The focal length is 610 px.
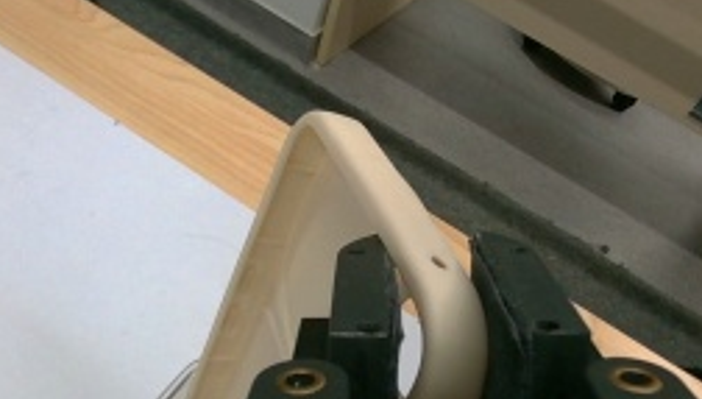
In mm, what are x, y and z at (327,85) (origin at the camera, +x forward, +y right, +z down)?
(1560, -57, -285)

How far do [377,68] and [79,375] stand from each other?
1504 millimetres

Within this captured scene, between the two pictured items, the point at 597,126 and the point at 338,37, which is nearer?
the point at 338,37

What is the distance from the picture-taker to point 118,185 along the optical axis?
316 millimetres

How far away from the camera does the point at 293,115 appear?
4.735 feet

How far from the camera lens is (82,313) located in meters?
0.261

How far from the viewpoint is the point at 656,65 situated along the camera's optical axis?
3.824 feet

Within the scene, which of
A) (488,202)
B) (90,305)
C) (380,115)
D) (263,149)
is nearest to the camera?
(90,305)

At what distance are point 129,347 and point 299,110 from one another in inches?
48.78

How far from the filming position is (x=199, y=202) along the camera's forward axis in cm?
32.2

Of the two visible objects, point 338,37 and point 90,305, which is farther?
point 338,37

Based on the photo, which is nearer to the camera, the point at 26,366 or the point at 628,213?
the point at 26,366

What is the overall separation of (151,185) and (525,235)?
1164 mm

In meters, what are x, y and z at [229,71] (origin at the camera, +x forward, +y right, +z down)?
(1.498, -0.288, -0.305)

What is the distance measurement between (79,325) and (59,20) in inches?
10.18

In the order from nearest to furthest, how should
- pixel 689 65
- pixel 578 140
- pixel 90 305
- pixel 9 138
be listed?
pixel 90 305
pixel 9 138
pixel 689 65
pixel 578 140

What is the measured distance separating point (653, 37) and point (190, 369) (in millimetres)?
1161

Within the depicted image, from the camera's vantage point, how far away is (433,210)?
134.9 cm

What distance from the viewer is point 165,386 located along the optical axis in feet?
0.815

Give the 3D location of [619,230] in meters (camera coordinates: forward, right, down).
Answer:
(1.468, 0.668, 0.076)

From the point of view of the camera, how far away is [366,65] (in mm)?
1664

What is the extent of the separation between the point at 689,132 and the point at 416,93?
0.952m

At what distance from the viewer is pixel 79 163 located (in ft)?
1.047
